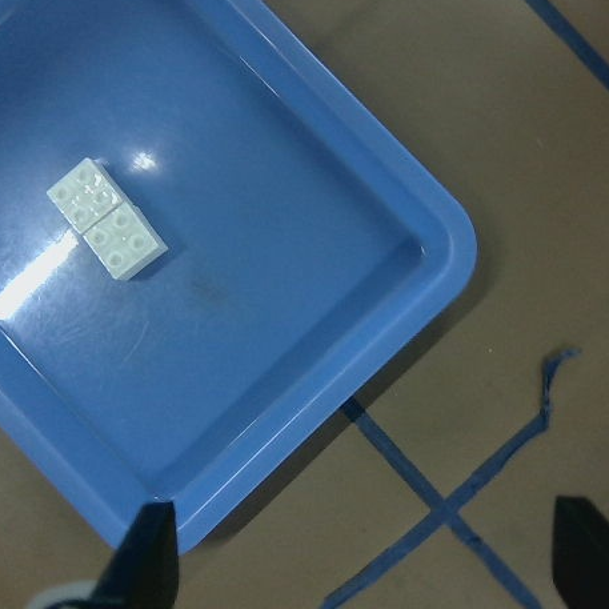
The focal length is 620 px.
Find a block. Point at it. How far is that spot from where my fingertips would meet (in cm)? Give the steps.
Where the fingertips would meet: at (361, 512), depth ≈ 16.0 cm
Block: at (124, 241), depth ≈ 35.1 cm
Forward = object depth - fingertip depth = 35.1 - 16.0 = 19.1 cm
Right of the fingertips ≈ -12.0 cm
Down from the fingertips ≈ -8.4 cm
Straight-line distance = √(forward² + right² + down²) = √(19.1² + (-12.0)² + (-8.4)²) = 24.1 cm
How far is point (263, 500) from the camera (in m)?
0.36
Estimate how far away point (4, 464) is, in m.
0.37
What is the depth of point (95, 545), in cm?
36.8
